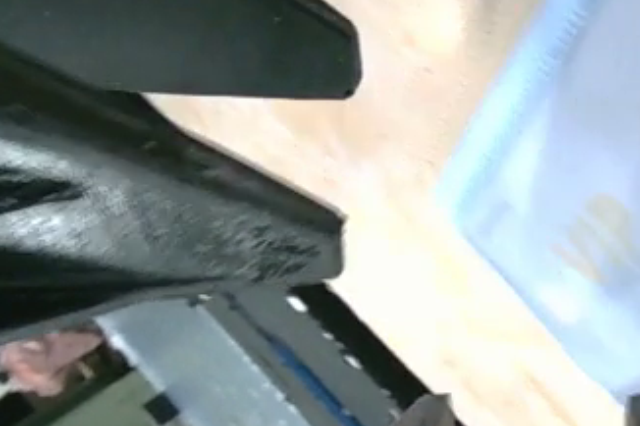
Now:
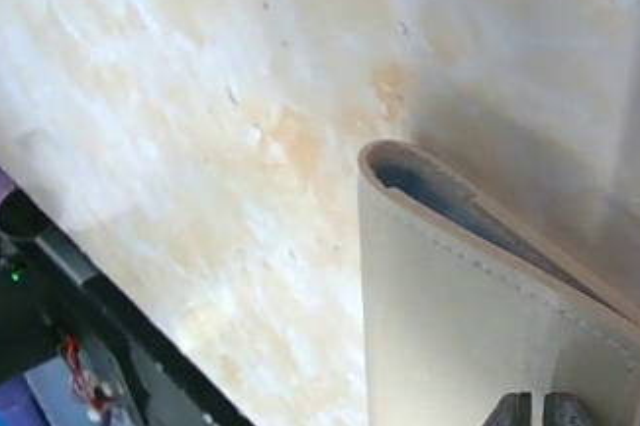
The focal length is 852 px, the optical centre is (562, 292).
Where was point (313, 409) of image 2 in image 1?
[471, 335]
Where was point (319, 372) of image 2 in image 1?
[507, 311]
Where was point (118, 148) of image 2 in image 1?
out of view
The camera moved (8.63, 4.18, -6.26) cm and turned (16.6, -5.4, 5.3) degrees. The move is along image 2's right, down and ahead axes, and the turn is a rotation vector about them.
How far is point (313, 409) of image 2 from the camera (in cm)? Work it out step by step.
Match in image 1: (471, 335)
Lens distortion: small
Corrected for the turn = (471, 335) rotated by (-16.6, 5.4, -5.3) degrees = (566, 597)
Parallax in x = 566 - 313 = 253 px
Pixels from centre = 566 - 562 = 4 px
Depth = (focal length * move right - pixels from centre * move ahead) / parallax = (852 * 8.63 - 4 * (-6.26)) / 253 = (7352.76 - (-25.04)) / 253 = 7377.8 / 253 = 29.2 cm
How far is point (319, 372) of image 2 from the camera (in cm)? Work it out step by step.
Match in image 1: (507, 311)
Lens distortion: small
Corrected for the turn = (507, 311) rotated by (-16.6, 5.4, -5.3) degrees = (601, 568)
Parallax in x = 601 - 319 = 282 px
Pixels from centre = 601 - 562 = 39 px
Depth = (focal length * move right - pixels from centre * move ahead) / parallax = (852 * 8.63 - 39 * (-6.26)) / 282 = (7352.76 - (-244.14)) / 282 = 7596.9 / 282 = 26.9 cm
